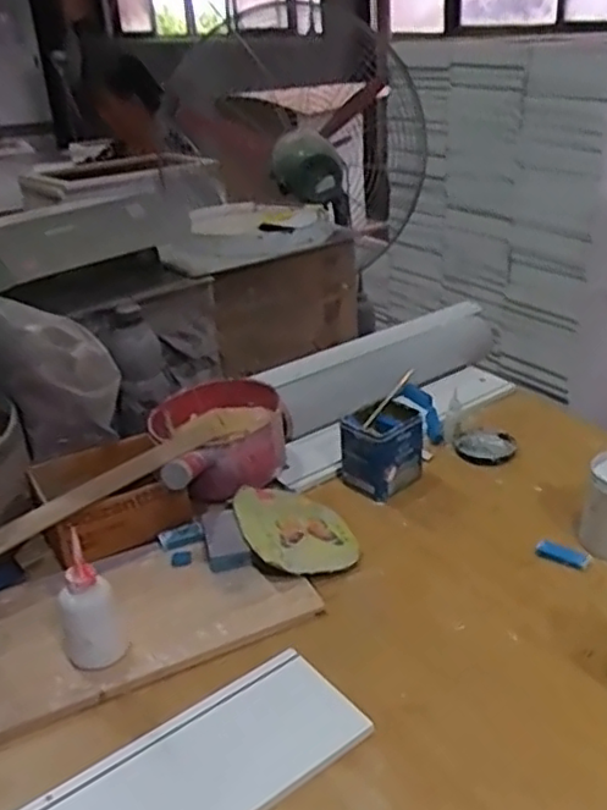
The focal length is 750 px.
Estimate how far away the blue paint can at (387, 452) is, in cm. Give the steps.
Endpoints: (386, 404), (386, 501)
Real size ~ 14.8 cm
Size in the image = 501 - 404 = 97 px
Distance = focal length * real size / size in the image = 750 * 14.8 / 97 = 114.4 cm
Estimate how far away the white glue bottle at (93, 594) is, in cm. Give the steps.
Endpoints: (70, 527), (113, 665)
Real size ~ 15.8 cm
Size in the image = sqrt((113 - 70)**2 + (665 - 527)**2) = 145 px
Distance = focal length * real size / size in the image = 750 * 15.8 / 145 = 81.7 cm
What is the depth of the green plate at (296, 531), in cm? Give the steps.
Endpoints: (232, 507), (360, 550)
Real size ~ 18.7 cm
Size in the image = sqrt((360 - 232)**2 + (550 - 507)**2) = 135 px
Distance = focal length * real size / size in the image = 750 * 18.7 / 135 = 103.9 cm
